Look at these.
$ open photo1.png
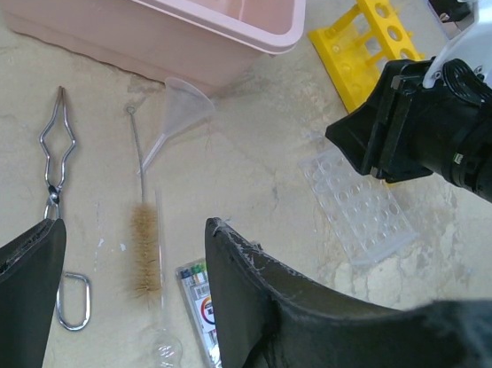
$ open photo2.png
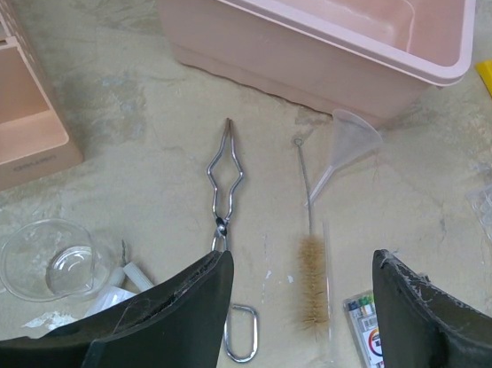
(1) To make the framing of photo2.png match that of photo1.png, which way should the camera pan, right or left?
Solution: right
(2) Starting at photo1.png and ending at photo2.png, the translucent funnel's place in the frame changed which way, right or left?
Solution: right
